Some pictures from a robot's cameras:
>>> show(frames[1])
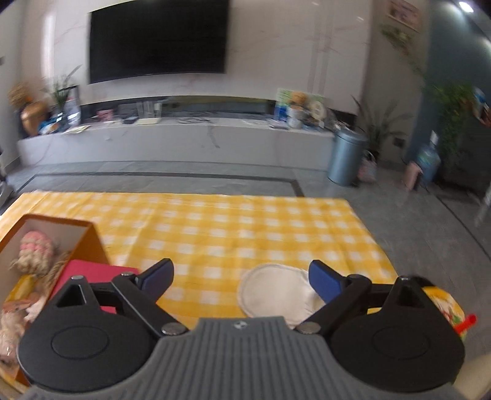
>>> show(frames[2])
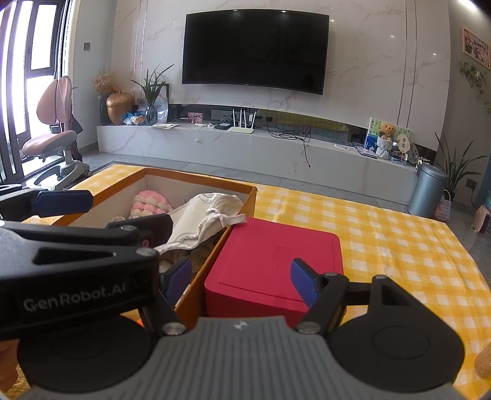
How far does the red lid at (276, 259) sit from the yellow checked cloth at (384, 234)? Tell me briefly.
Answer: Estimated: 0.4 meters.
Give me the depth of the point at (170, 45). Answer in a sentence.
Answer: It's roughly 1.5 meters from the lens.
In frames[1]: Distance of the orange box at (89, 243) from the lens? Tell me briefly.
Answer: 0.3 meters from the camera.
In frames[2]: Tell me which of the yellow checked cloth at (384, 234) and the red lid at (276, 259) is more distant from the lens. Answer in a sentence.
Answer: The yellow checked cloth is farther.
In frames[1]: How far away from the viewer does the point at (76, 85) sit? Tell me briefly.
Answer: 1.4 meters, roughly.
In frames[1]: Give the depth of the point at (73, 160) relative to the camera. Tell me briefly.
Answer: 1.5 meters or so.
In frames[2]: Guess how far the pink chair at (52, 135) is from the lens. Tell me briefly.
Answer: Depth: 1.1 meters.
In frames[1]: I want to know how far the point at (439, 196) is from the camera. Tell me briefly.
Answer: About 1.6 meters.
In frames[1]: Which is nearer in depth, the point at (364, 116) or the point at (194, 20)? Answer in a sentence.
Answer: The point at (194, 20) is nearer.
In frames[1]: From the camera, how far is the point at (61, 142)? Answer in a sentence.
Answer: The depth is 1.4 meters.
